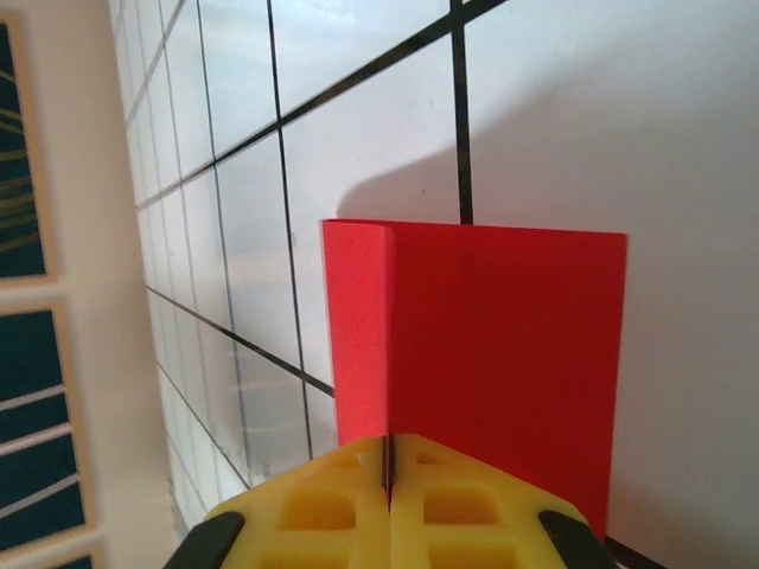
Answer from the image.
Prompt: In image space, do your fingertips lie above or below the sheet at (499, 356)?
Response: below

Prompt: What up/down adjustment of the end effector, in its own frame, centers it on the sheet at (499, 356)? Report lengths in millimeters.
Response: 21 up

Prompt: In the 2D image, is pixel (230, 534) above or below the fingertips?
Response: below

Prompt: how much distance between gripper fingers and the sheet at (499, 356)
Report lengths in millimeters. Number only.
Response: 30

